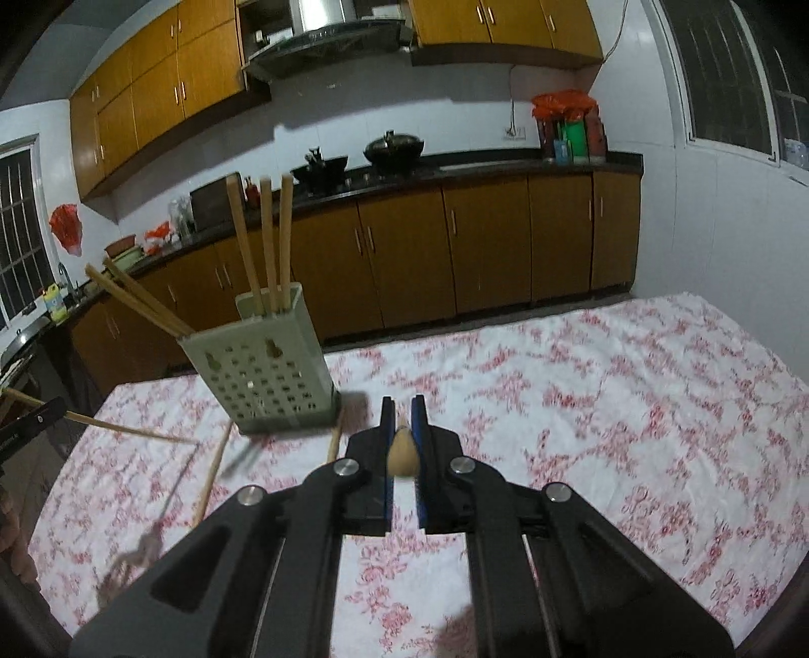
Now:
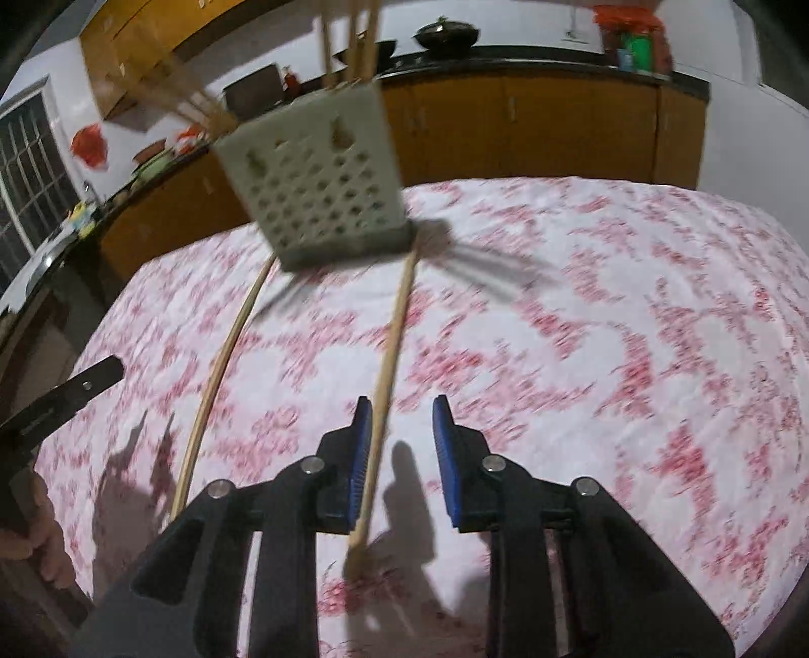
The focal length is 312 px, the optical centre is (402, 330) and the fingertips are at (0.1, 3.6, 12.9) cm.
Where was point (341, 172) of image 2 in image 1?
[277, 373]
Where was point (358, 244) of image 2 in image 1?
[296, 421]
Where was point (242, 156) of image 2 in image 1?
[202, 354]
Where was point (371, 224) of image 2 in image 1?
[304, 408]
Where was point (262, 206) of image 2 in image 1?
[221, 390]
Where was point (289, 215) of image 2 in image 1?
[242, 398]
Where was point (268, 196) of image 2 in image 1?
[224, 384]
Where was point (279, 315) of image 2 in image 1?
[242, 475]
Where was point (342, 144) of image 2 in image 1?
[274, 355]
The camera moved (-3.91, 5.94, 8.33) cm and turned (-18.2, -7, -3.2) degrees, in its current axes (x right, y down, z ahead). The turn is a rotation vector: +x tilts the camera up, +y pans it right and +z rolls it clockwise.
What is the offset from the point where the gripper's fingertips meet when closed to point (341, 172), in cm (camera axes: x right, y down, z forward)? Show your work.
In image 1: (277, 373)
Lens distortion: too large to triangulate
Depth ≈ 20.1 cm
Right of the camera ≈ -4.4 cm
Down from the camera ≈ -11.4 cm
Offset = (right, down, depth) − fingertips = (-4.4, -11.4, 20.1) − (0.1, 3.6, 12.9) = (-4.5, -15.0, 7.2) cm
Between the fingers? no
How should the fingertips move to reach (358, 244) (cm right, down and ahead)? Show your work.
In image 1: (296, 421)
Lens distortion: too large to triangulate
Depth ≈ 25.2 cm
Right of the camera ≈ -3.7 cm
Down from the camera ≈ -7.2 cm
Offset = (right, down, depth) − fingertips = (-3.7, -7.2, 25.2) − (0.1, 3.6, 12.9) = (-3.8, -10.8, 12.3) cm
Between the fingers? no
